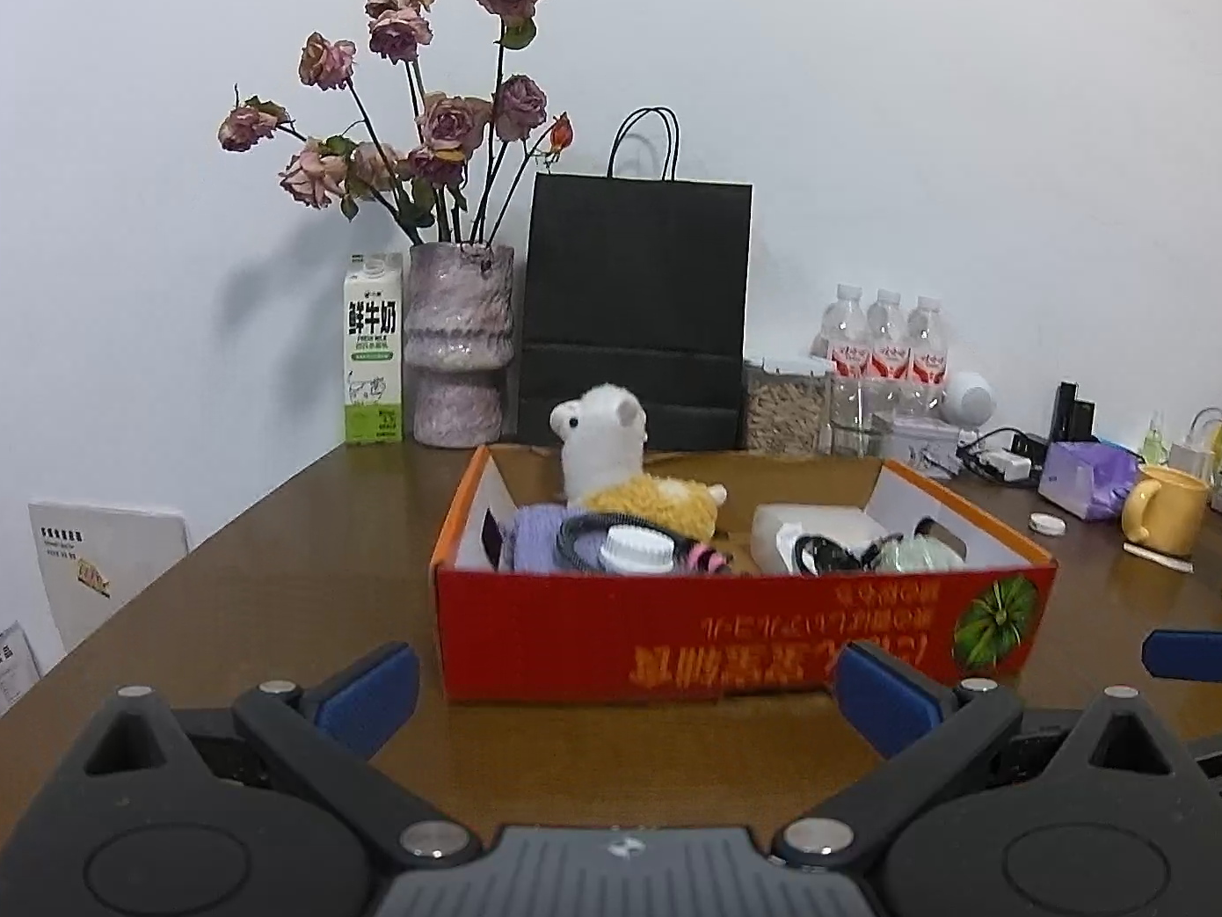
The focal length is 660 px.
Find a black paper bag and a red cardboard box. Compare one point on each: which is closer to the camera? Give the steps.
Black paper bag: pixel (637, 309), depth ~ 73.2 cm
Red cardboard box: pixel (721, 633), depth ~ 29.2 cm
Compare the depths: 29.2 < 73.2
Closer to the camera: red cardboard box
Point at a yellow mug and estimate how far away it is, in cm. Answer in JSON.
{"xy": [1167, 505], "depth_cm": 52.1}
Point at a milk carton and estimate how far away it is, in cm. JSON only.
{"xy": [372, 349], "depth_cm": 74.2}
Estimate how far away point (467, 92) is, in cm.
74.3
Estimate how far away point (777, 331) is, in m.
0.85
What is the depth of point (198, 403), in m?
0.84
